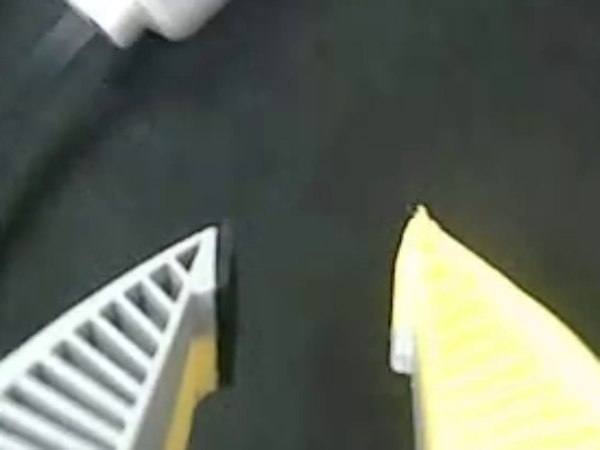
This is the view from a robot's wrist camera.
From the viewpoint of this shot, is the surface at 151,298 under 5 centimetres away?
no

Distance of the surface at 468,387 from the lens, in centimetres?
10.3 centimetres

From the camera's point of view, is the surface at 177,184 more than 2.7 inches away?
yes

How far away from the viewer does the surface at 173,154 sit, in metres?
0.172 metres

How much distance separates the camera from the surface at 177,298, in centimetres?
11.4 centimetres

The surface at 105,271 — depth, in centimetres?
16.8 centimetres

